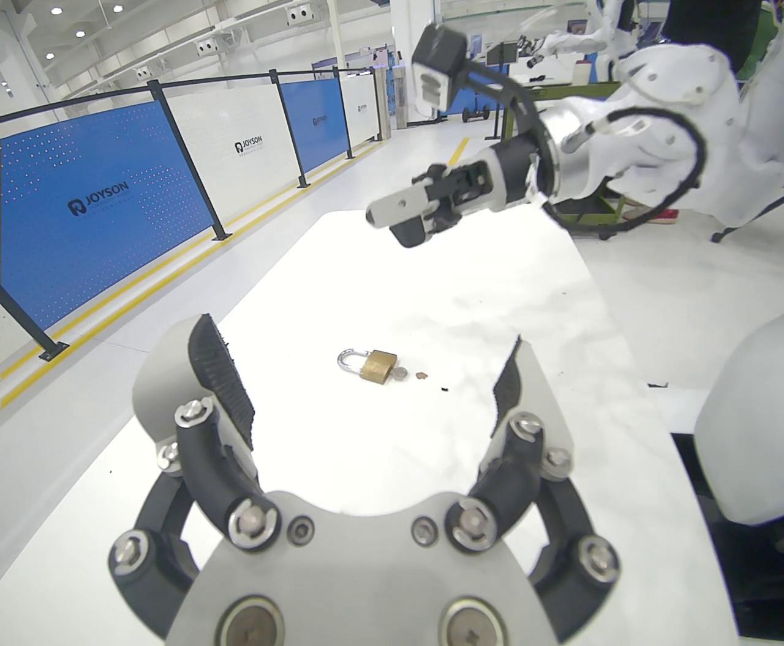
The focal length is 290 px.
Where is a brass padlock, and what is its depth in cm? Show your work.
Location: (380, 364)
Edge pixels: (338, 357), (407, 373)
Span in the image = √((407 − 338)² + (373 − 357)²) = 71 px
Physical span ≈ 9.6 cm
Distance = focal length × physical span ÷ span in the image = 290 × 9.6 ÷ 71 = 39.2 cm
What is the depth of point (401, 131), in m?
5.36
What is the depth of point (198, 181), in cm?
227.7
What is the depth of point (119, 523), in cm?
26.0
